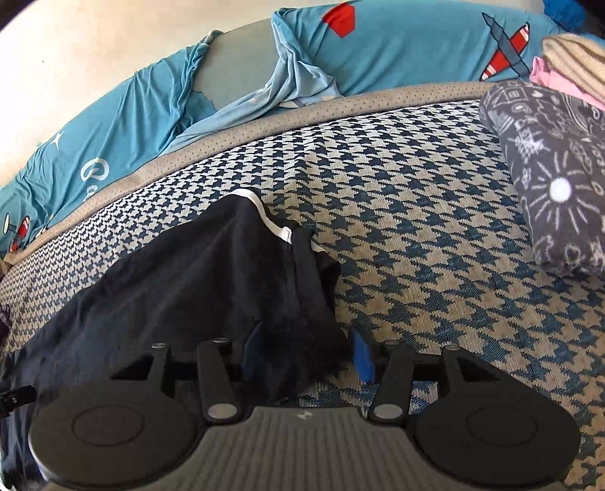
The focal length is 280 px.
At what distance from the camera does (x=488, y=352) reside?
132mm

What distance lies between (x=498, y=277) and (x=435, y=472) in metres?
0.166

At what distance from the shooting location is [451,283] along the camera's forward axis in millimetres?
168

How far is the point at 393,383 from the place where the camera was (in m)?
0.068

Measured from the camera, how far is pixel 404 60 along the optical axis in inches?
12.63

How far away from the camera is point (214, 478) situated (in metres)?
0.037

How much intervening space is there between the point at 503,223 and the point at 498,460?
0.203 metres

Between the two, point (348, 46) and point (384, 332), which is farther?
point (348, 46)

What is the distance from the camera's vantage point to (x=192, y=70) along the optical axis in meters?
0.315

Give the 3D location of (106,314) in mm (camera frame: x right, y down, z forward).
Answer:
(-178, 47, 205)

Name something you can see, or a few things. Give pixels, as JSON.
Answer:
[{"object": "folded dark patterned garment", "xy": [548, 170]}]

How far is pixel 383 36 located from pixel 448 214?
12.17 inches

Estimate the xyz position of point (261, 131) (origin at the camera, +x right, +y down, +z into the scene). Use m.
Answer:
(-0.058, -0.177, 0.350)

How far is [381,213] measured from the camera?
0.221 metres

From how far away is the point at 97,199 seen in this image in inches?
15.50

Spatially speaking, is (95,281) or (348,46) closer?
(95,281)

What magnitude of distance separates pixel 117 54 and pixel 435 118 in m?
0.550

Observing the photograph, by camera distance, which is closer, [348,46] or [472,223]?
[472,223]
